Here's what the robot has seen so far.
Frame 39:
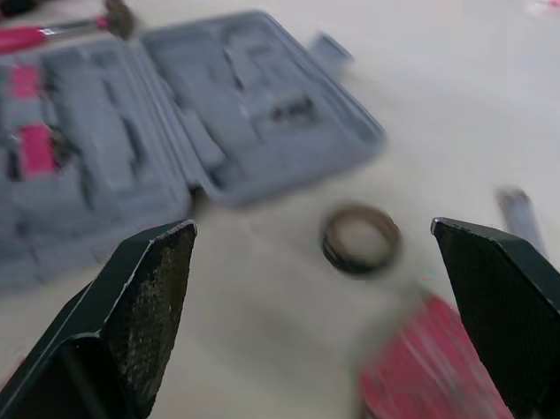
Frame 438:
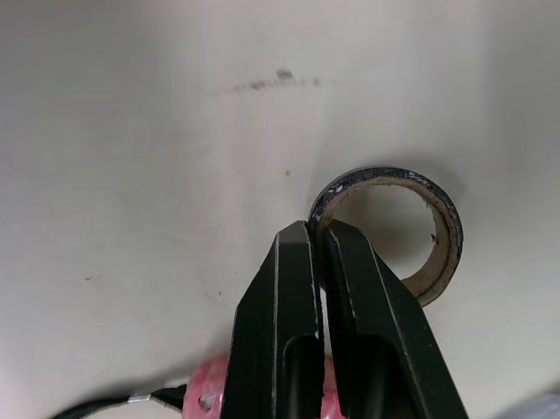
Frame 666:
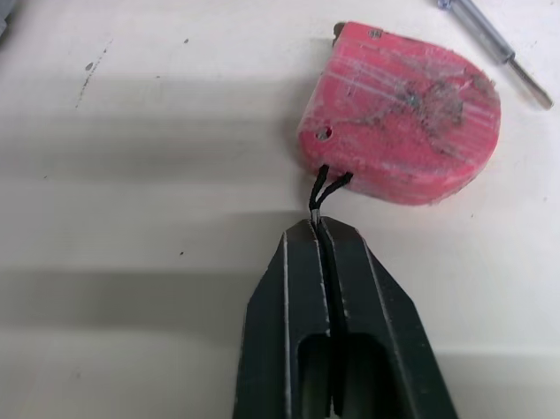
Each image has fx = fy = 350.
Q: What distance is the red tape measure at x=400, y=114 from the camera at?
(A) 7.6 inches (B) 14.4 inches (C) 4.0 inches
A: C
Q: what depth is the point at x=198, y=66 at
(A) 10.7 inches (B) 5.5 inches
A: B
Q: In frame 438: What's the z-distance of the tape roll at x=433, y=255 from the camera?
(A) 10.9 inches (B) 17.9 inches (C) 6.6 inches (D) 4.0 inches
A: D
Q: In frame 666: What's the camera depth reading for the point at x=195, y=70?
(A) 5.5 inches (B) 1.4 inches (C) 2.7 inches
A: A
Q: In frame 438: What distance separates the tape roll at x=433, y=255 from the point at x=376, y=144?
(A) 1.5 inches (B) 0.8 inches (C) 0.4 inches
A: A
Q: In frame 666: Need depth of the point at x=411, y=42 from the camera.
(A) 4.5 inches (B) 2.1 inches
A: A
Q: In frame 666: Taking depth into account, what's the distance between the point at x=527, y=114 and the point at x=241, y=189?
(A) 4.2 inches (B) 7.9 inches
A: A
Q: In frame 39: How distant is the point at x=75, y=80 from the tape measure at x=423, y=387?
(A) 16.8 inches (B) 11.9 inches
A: B
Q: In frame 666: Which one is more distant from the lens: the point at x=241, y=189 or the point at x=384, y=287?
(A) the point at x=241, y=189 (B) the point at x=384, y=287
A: A
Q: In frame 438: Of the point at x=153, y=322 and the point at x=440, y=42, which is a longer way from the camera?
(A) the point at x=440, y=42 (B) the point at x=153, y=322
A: B
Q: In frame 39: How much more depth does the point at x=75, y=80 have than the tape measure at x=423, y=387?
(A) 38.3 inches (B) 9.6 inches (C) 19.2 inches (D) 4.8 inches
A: D
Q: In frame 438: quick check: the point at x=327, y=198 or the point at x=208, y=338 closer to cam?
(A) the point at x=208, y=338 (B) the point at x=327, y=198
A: B
